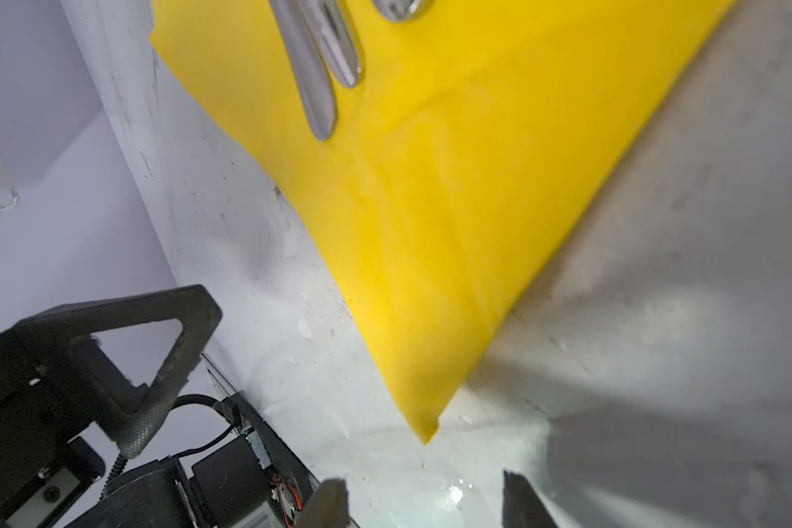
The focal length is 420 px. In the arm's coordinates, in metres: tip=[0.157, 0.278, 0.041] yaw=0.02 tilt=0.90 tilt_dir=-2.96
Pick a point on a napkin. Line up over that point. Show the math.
Napkin: at (474, 188)
Going straight down, the gripper lands at: (488, 433)
Offset right in the picture ≈ -0.007 m
Offset up in the picture ≈ 0.063 m
Picture right, in the arm's axes = (cos(yaw), sin(yaw)) = (cos(0.02), sin(0.02)) = (1.000, 0.020)
Picture up, in the arm's axes = (-sin(yaw), cos(yaw)) = (-0.020, 1.000)
Move = offset right × picture right + offset up × picture up = -0.007 × (1.000, 0.020) + 0.063 × (-0.020, 1.000) = (-0.008, 0.063) m
Target = tip + move = (0.157, 0.278) + (-0.008, 0.063) = (0.149, 0.341) m
Distance to move = √((-0.008)² + 0.063²) = 0.064 m
Lined up before moving (within 0.02 m)? 0.064 ≥ 0.02, so no
